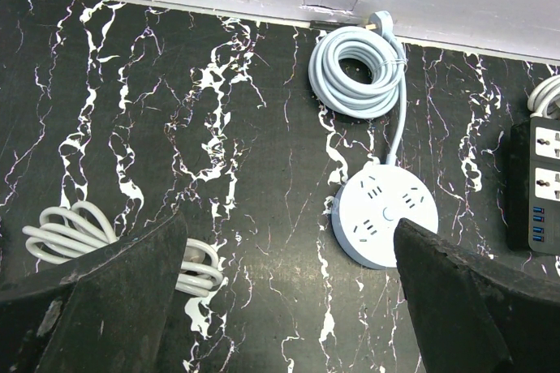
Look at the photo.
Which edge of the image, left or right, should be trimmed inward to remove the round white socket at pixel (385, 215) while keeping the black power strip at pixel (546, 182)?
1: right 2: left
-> 2
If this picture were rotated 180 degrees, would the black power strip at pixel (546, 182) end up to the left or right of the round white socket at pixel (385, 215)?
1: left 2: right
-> 1
